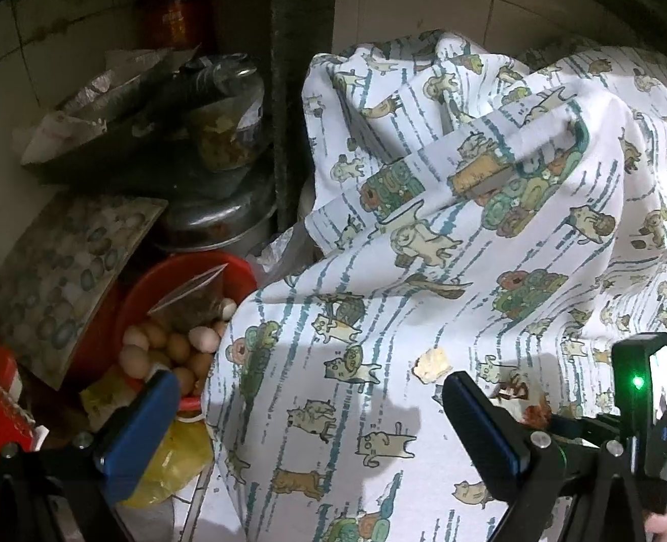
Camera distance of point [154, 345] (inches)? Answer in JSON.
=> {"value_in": 15.0}
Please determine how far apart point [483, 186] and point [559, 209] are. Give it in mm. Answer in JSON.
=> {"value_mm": 64}
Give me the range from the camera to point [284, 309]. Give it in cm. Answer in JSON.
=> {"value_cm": 27.1}
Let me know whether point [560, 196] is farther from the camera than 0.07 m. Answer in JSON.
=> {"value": true}
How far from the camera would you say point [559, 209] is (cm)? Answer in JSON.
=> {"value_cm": 16.2}
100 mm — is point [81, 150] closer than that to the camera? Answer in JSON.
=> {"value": false}
